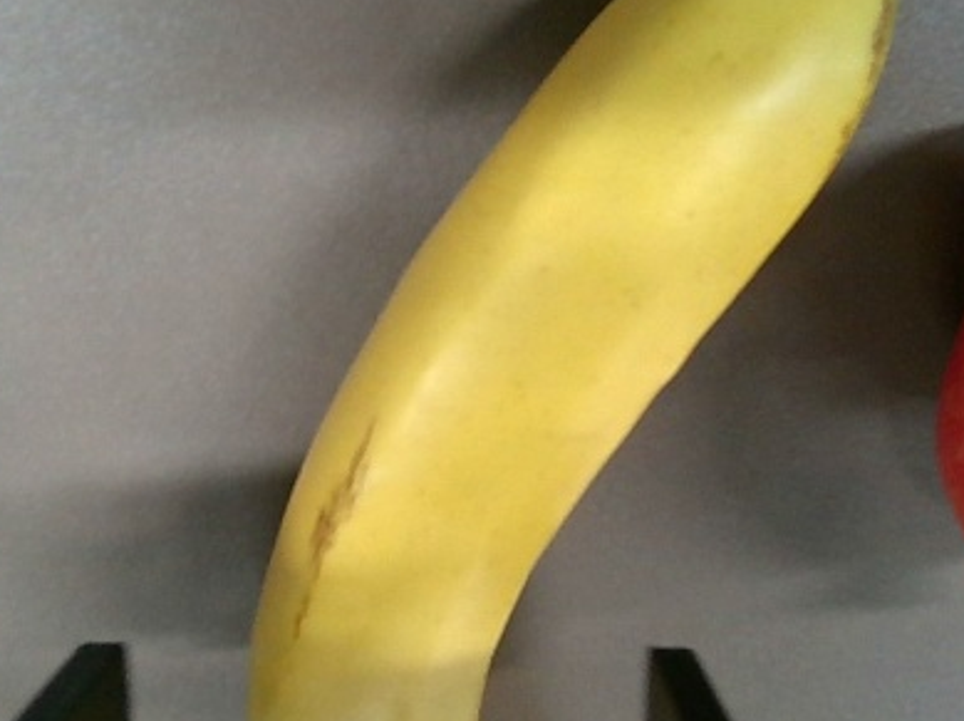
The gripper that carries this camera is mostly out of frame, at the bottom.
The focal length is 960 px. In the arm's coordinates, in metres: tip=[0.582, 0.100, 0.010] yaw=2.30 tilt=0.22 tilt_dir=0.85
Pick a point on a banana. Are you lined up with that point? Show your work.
Banana: pixel (541, 405)
Going straight down, the gripper lands at: (386, 705)
Offset right in the image ~ 0.023 m
Offset up in the image ~ 0.064 m
Image right, in the arm's axes = (cos(yaw), sin(yaw)) = (cos(2.30), sin(2.30)) = (-0.666, 0.746)
Image up, in the arm's axes = (-sin(yaw), cos(yaw)) = (-0.746, -0.666)
Move = offset right * image right + offset up * image up = 0.023 * (-0.666, 0.746) + 0.064 * (-0.746, -0.666) = (-0.063, -0.025) m
Target = tip + move = (0.582, 0.100) + (-0.063, -0.025) = (0.519, 0.075) m
Length of the move = sqrt((-0.063)**2 + (-0.025)**2) = 0.068 m
Lined up (within 0.02 m)? 0.068 >= 0.02, so no
